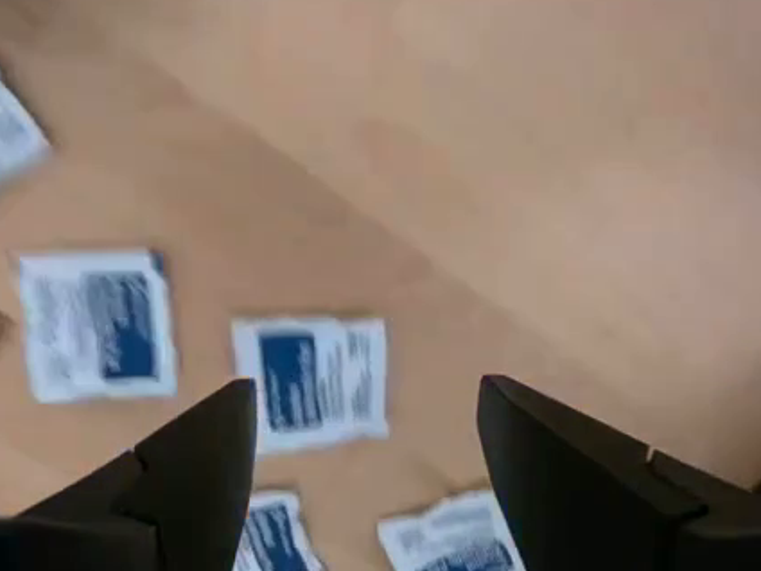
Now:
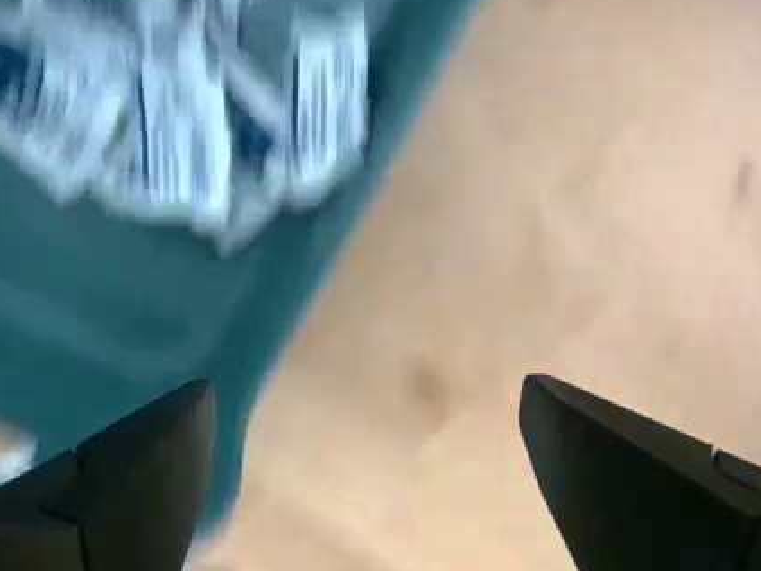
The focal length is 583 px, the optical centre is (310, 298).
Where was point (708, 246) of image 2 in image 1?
out of view
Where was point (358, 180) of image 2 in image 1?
out of view
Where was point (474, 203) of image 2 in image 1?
out of view
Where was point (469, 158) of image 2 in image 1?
out of view
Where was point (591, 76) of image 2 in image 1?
out of view
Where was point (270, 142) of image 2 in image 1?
out of view
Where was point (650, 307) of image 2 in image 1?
out of view
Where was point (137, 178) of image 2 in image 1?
out of view
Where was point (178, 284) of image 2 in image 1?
out of view
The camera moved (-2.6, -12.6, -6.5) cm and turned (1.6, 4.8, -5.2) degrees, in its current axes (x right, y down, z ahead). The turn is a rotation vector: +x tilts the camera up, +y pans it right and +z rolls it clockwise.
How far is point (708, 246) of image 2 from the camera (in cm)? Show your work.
In image 1: out of view, so can't triangulate
Depth by eye ≈ 20.5 cm
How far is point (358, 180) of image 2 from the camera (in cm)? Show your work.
In image 1: out of view, so can't triangulate
Depth by eye ≈ 18.9 cm
